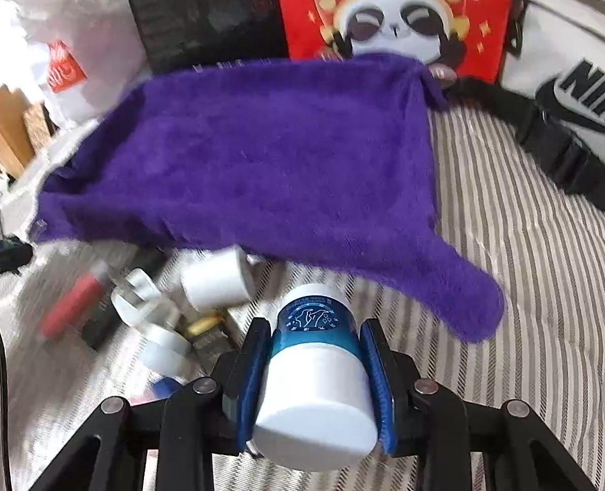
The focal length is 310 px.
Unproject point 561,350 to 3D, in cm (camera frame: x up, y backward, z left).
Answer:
(-5.8, -11.8, -14.0)

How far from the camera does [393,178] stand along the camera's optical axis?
0.655 feet

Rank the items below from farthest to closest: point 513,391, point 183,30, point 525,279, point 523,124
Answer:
point 183,30
point 523,124
point 525,279
point 513,391

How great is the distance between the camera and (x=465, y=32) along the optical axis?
21.5 cm

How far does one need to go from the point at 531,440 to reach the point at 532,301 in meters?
0.121

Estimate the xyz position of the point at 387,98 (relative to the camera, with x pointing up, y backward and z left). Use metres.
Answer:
(0.133, -0.250, -0.075)

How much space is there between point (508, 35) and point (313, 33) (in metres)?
0.200

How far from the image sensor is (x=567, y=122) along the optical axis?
0.189 metres

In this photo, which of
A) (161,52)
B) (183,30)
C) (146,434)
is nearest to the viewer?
(146,434)

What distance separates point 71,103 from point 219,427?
1.638ft

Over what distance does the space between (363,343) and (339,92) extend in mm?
247

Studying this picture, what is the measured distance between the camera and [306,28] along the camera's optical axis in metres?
0.262

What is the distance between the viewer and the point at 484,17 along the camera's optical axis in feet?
0.636

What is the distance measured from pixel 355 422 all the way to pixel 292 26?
1.106 feet

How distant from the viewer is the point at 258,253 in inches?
6.53

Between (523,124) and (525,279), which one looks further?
(523,124)

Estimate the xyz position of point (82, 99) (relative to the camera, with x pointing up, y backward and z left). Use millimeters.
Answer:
(212, -334, 324)

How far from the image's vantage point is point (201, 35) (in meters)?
0.304

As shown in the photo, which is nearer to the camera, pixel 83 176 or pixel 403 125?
pixel 403 125

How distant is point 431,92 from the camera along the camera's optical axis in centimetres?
23.5

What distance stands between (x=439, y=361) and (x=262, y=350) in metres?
0.089

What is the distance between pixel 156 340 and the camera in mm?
137

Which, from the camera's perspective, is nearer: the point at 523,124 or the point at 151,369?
the point at 151,369
